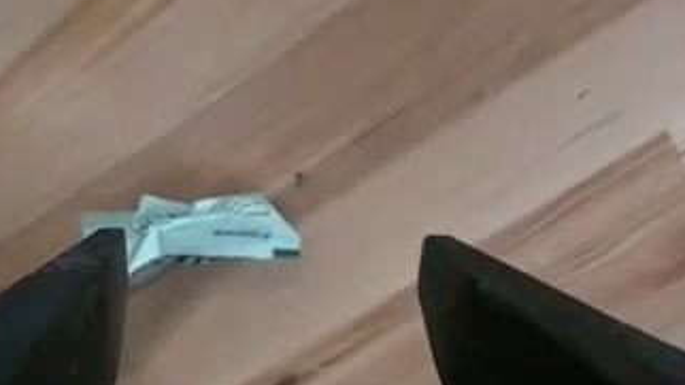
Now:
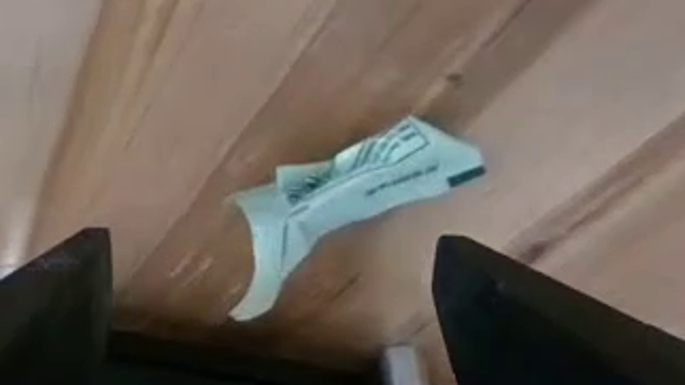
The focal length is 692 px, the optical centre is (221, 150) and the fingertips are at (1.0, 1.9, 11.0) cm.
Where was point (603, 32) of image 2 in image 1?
[401, 182]
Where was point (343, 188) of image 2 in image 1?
[201, 219]
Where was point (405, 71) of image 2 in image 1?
[268, 155]
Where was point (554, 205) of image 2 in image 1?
[319, 332]
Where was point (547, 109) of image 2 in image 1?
[352, 230]
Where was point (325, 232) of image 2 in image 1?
[173, 253]
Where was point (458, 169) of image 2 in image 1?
[283, 244]
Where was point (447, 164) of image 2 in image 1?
[277, 237]
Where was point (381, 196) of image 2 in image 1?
[223, 241]
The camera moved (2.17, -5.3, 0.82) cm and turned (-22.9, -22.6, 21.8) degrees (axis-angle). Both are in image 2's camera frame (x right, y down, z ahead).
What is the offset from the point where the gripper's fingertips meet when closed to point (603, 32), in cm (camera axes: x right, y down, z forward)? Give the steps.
Same point in image 1: (401, 182)
Lens distortion: small
Without the rotation = (401, 182) rotated by (22.9, 22.6, -21.8) degrees = (715, -289)
Parallax in y = -289 - 32 = -321 px
Pixels from centre = -289 - 150 = -439 px
Depth = (focal length · move down - pixels from centre · move ahead) / parallax = (692 · (-5.3) - (-439) · 0.82) / (-321) = (-3667.6 - (-359.98)) / (-321) = -3307.62 / (-321) = 10.3 cm
Right of the camera = (x - centre x) · depth / focal length = (603 - 221) · 10.3 / 692 = 5.7 cm
Down from the camera = (y - centre y) · depth / focal length = (32 - 150) · 10.3 / 692 = -1.8 cm
From the fingertips = (right, down, depth) - fingertips = (5.7, -1.8, 10.3) - (1.0, 1.9, 11.0) = (4.7, -3.7, -0.7) cm
Would closing now pinch that exact spot? no
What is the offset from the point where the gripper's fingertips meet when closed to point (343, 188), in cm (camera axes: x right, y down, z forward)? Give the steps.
Same point in image 1: (201, 219)
Lens distortion: small
Without the rotation = (201, 219) rotated by (22.9, 22.6, -21.8) degrees = (462, -121)
Parallax in y = -121 - 188 = -309 px
Pixels from centre = -121 - 150 = -271 px
Depth = (focal length · move down - pixels from centre · move ahead) / parallax = (692 · (-5.3) - (-271) · 0.82) / (-309) = (-3667.6 - (-222.22)) / (-309) = -3445.38 / (-309) = 11.2 cm
Right of the camera = (x - centre x) · depth / focal length = (343 - 221) · 11.2 / 692 = 2.0 cm
Down from the camera = (y - centre y) · depth / focal length = (188 - 150) · 11.2 / 692 = 0.6 cm
From the fingertips = (right, down, depth) - fingertips = (2.0, 0.6, 11.2) - (1.0, 1.9, 11.0) = (1.0, -1.3, 0.2) cm
Would closing now pinch that exact spot? maybe
